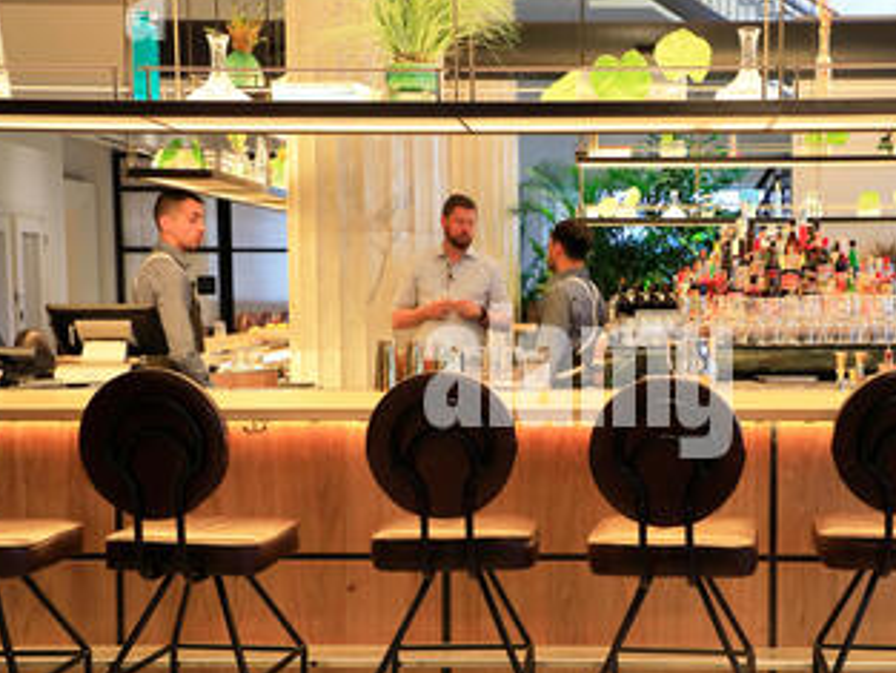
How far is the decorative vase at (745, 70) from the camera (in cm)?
444.5
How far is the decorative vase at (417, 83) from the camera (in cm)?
437.1
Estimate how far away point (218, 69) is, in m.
4.43
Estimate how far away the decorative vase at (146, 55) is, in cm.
446.1
